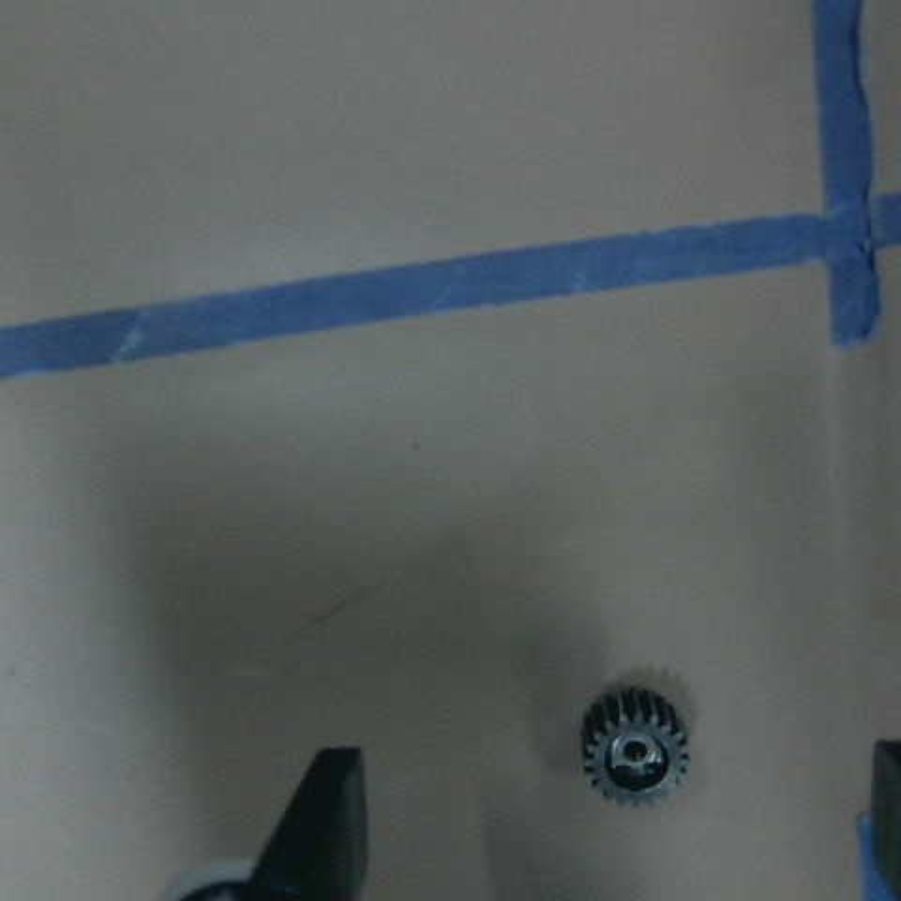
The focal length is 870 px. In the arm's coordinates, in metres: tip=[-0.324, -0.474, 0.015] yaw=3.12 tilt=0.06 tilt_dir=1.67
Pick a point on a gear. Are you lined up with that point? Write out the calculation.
Gear: pixel (635, 740)
Where the gripper would land: (605, 713)
Offset right in the picture ~ 0.006 m
Offset up in the picture ~ -0.006 m
Picture right, in the arm's axes = (cos(yaw), sin(yaw)) = (cos(3.12), sin(3.12)) = (-1.000, 0.022)
Picture up, in the arm's axes = (-sin(yaw), cos(yaw)) = (-0.022, -1.000)
Move = offset right * picture right + offset up * picture up = 0.006 * (-1.000, 0.022) + (-0.006) * (-0.022, -1.000) = (-0.006, 0.006) m
Target = tip + move = (-0.324, -0.474) + (-0.006, 0.006) = (-0.330, -0.468) m
Length of the move = sqrt((-0.006)**2 + 0.006**2) = 0.008 m
Lined up (within 0.02 m)? 0.008 < 0.02, so yes
